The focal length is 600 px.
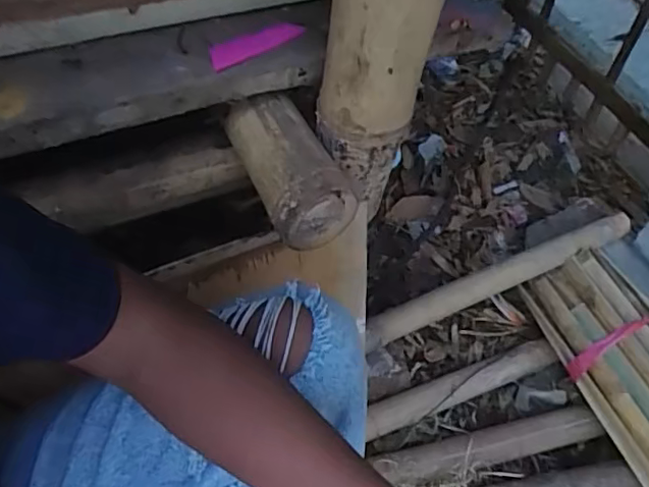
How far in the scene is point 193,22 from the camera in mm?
562

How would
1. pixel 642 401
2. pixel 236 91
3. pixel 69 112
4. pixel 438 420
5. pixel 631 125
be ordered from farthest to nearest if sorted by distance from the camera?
pixel 631 125, pixel 438 420, pixel 642 401, pixel 236 91, pixel 69 112

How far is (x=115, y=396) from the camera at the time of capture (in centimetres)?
43.9

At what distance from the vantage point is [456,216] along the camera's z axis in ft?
3.925

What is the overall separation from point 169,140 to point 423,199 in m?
0.707

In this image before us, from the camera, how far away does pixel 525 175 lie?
49.58 inches

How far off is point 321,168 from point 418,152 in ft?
2.561

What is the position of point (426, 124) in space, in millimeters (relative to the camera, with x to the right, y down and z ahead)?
(227, -265, 1341)

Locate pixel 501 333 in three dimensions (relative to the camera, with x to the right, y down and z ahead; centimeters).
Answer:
(30.2, 15.3, 102.8)

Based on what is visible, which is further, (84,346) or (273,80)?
(273,80)

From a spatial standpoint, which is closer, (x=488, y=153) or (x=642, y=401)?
(x=642, y=401)

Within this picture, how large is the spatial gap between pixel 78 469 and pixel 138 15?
392 mm

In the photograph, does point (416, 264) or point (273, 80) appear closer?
point (273, 80)

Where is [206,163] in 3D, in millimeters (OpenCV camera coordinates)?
(-120, -81, 610)

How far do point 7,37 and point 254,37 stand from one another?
0.698ft

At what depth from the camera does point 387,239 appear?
113.7 centimetres

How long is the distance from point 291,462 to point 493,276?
656 mm

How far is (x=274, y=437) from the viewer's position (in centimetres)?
36.2

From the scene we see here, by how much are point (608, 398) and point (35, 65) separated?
83.1 centimetres

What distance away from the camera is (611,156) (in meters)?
1.334

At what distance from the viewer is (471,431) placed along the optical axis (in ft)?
2.972

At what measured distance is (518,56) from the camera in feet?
4.894

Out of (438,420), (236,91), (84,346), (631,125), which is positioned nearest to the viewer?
(84,346)
